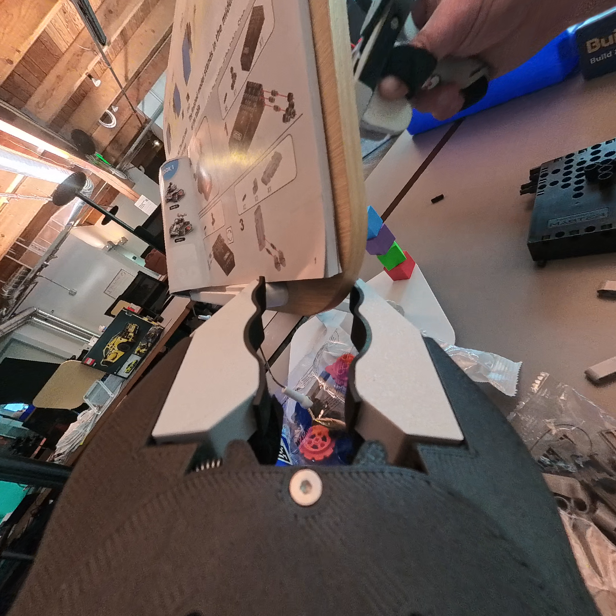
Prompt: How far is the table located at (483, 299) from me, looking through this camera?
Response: approximately 24.4 cm

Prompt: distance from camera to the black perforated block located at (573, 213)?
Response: approximately 20.6 cm

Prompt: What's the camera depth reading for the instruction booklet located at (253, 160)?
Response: approximately 14.9 cm

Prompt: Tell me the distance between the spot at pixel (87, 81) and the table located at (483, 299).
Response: approximately 701.2 cm

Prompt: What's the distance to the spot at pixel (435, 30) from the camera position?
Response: approximately 19.2 cm

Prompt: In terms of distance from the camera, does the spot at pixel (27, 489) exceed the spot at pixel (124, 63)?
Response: no

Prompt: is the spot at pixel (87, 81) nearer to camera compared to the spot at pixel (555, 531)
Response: no

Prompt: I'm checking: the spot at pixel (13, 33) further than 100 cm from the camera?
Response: yes

